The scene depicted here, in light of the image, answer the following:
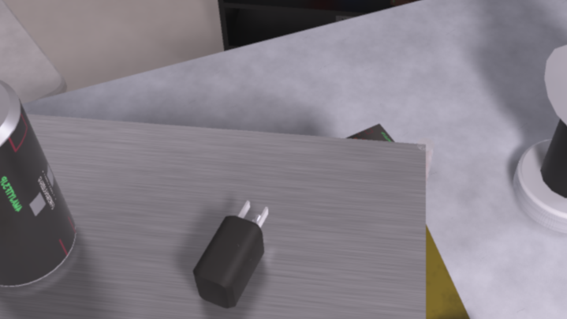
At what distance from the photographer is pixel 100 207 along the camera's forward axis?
0.476 m

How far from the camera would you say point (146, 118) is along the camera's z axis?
0.959m

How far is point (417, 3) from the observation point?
1.096 meters

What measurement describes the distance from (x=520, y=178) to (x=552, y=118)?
14.7 cm

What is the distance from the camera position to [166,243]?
1.497 ft

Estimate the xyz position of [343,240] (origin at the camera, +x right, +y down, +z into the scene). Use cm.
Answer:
(3.8, 5.1, 45.3)

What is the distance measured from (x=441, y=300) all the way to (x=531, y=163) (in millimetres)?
206

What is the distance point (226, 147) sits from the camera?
50.6 centimetres

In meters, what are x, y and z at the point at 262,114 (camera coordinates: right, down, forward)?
(-0.028, -0.061, 0.958)

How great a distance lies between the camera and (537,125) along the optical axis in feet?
3.053

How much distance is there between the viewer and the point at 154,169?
19.48 inches

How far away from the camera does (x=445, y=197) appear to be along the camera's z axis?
0.862 metres

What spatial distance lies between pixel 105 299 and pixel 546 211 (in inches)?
21.84
